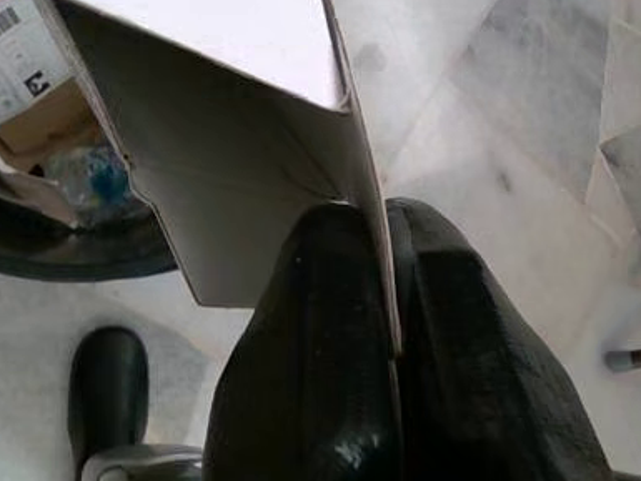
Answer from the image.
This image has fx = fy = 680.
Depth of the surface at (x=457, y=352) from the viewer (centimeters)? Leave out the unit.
6.4
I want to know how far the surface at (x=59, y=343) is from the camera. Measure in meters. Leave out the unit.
0.619
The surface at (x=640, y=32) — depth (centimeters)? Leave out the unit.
84.4
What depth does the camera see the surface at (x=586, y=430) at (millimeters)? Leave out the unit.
63
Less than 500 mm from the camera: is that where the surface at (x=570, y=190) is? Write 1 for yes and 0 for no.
0
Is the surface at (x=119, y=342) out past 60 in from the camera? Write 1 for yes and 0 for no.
0
